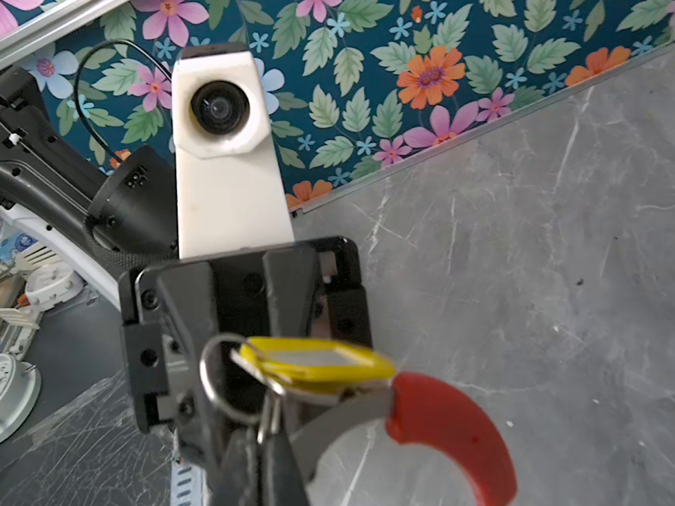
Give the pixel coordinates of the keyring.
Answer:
(452,434)

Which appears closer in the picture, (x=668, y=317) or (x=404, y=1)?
(x=668, y=317)

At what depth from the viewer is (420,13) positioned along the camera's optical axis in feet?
2.162

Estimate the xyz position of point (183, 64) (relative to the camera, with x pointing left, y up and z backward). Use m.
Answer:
(0.057, 0.066, -0.160)

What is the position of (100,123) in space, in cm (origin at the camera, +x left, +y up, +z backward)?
(35.9, 18.4, -64.0)

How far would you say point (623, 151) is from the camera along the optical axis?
62.6 cm

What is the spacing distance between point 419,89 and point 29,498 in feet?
2.467

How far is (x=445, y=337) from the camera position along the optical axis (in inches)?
21.40

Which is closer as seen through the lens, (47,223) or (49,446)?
(47,223)

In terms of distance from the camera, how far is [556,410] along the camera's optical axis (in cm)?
47.3

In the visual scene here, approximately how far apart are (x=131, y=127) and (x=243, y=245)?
1.888ft

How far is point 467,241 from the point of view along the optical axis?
2.002 feet

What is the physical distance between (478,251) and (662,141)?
251mm

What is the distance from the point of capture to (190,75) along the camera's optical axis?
0.160 m

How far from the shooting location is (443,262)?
1.973 ft

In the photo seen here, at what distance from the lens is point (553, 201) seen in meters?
0.610

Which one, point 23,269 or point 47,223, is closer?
point 47,223

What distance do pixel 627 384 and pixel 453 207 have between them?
26.0cm
